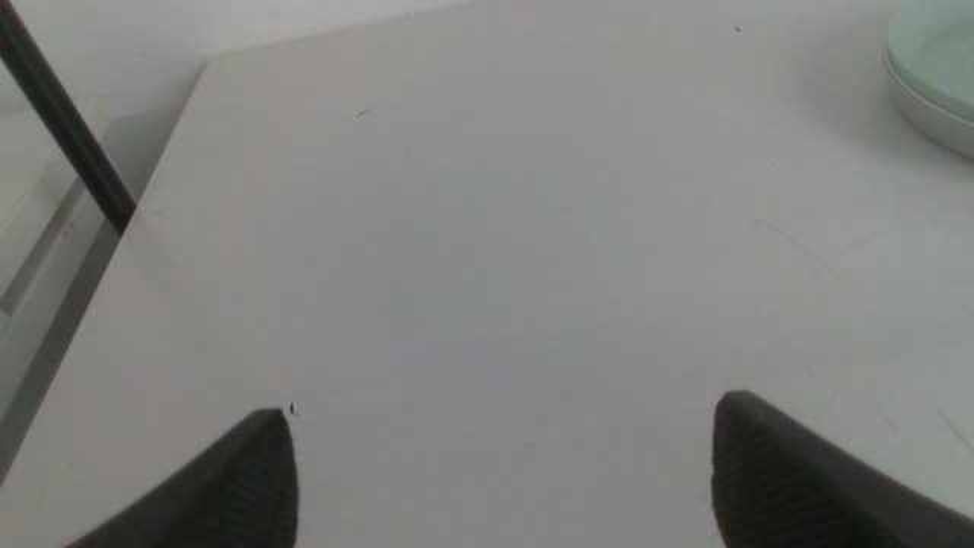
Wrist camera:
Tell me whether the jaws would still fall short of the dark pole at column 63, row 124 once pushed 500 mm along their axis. no
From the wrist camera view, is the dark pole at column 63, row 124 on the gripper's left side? yes
